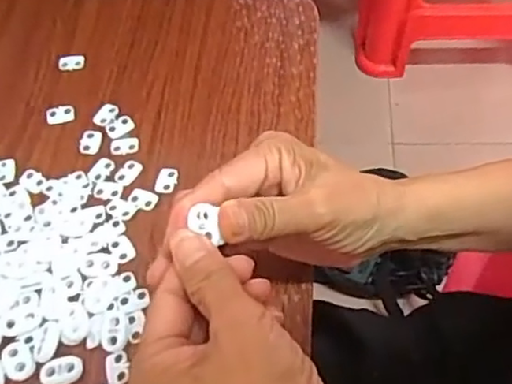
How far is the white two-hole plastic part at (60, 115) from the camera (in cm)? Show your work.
Opposite edges: (45, 117), (75, 112)
True size ≈ 2.2 cm
Size in pixels = √((75 - 45)² + (117 - 112)²) = 30 px
Focal length ≈ 630 px
Depth = focal length · true size / size in pixels = 630 · 2.2 / 30 = 46.2 cm
